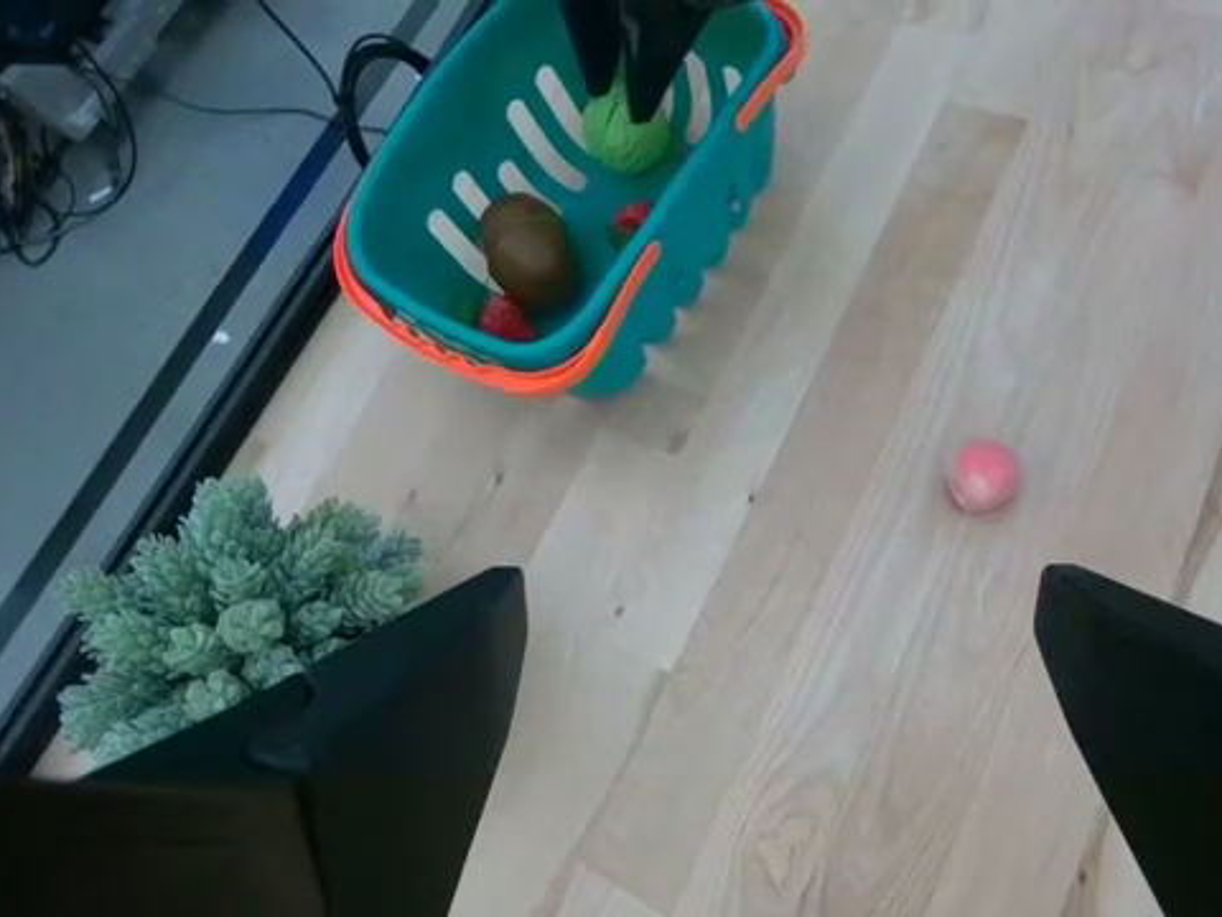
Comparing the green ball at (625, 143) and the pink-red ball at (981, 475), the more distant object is the green ball.
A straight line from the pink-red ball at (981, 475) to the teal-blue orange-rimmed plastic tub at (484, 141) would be 313 mm long.
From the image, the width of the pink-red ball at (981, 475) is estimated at 31 mm.
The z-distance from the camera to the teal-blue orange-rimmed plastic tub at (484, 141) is 447 mm.
